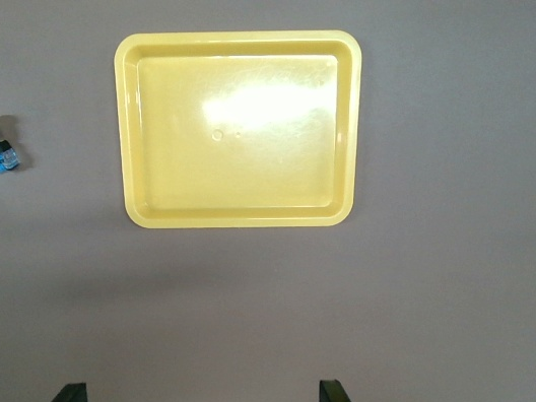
Quick one: is the yellow tray under 70 cm wide? (Y/N)

Y

